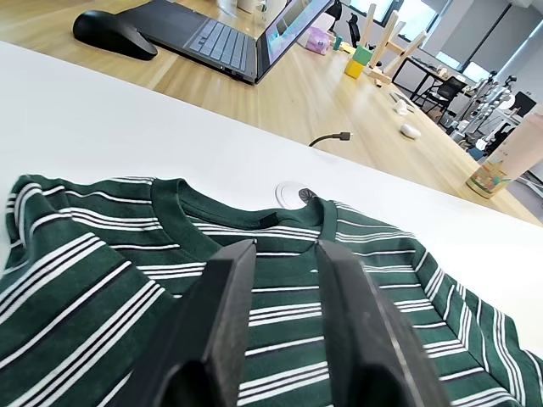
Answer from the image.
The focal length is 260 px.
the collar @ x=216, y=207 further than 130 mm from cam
Yes.

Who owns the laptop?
Can't tell from the photo.

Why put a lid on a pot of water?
A lid traps heat, so the water boils sooner.

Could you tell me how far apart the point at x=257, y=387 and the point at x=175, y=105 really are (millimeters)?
293 mm.

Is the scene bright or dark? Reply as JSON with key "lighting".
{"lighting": "bright"}

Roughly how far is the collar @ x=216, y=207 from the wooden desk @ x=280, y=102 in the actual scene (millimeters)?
320 mm.

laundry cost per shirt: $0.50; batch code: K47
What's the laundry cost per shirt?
The laundry cost per shirt is $0.50.

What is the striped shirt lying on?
The striped shirt is lying on a white tabletop.

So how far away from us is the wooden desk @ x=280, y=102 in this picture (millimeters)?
446 mm.

